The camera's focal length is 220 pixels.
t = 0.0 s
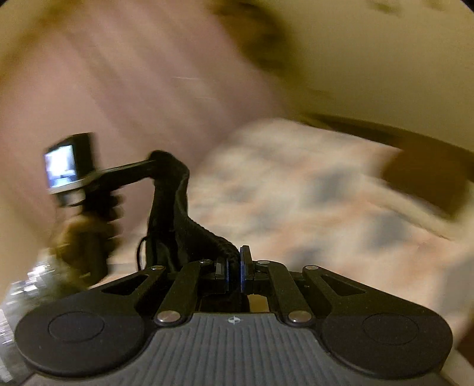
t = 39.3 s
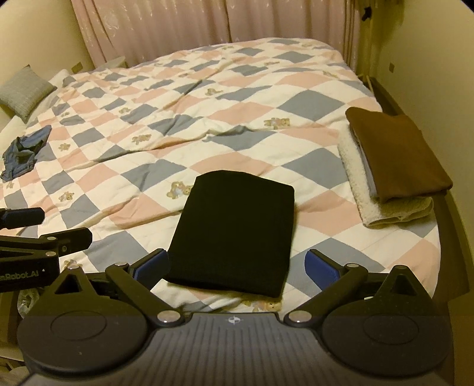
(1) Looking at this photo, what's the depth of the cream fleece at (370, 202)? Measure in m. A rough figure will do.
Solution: 0.4 m.
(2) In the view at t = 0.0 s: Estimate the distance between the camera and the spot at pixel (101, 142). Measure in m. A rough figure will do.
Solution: 1.5 m.
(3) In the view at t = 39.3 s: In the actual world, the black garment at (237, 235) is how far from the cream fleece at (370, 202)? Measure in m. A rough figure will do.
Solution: 0.3 m.
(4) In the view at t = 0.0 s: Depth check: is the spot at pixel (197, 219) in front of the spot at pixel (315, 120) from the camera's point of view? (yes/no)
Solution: Yes.
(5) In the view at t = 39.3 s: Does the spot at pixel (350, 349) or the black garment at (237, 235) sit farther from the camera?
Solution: The black garment at (237, 235).
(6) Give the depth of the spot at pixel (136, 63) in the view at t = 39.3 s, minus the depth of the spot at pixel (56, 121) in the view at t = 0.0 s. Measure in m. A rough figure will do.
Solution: 0.5 m.
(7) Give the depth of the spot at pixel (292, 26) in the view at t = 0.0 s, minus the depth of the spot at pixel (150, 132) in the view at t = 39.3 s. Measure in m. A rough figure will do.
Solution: 0.6 m.
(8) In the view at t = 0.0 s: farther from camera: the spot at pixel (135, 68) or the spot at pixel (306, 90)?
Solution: The spot at pixel (306, 90).
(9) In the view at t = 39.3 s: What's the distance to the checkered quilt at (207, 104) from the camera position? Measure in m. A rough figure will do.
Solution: 0.8 m.
